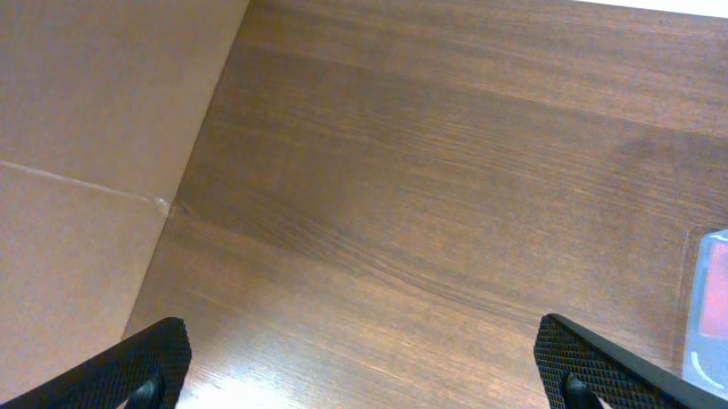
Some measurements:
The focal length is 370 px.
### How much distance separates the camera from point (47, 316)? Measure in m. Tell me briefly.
The depth of point (47, 316) is 0.418 m.

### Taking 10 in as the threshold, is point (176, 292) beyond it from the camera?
yes

